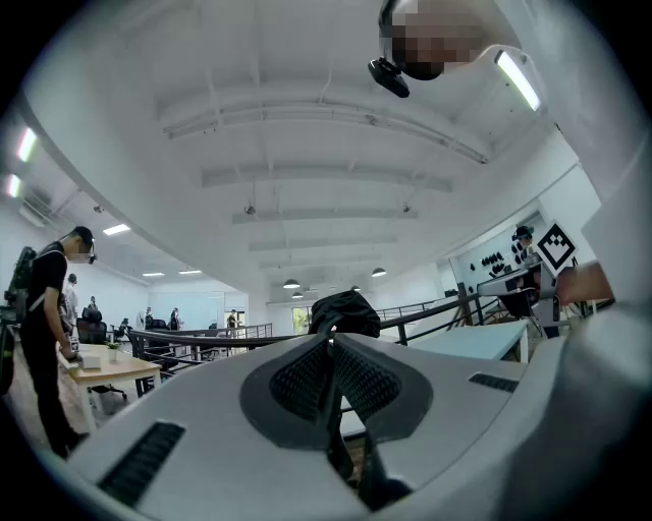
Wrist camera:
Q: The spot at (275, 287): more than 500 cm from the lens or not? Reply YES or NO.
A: YES.
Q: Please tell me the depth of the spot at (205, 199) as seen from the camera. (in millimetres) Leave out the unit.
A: 2548
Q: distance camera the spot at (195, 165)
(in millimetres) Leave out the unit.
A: 1897
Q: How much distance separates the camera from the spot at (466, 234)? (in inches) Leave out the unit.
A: 129.2
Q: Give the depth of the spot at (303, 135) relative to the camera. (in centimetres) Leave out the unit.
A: 195.2
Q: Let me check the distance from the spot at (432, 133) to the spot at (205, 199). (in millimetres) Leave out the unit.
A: 4261
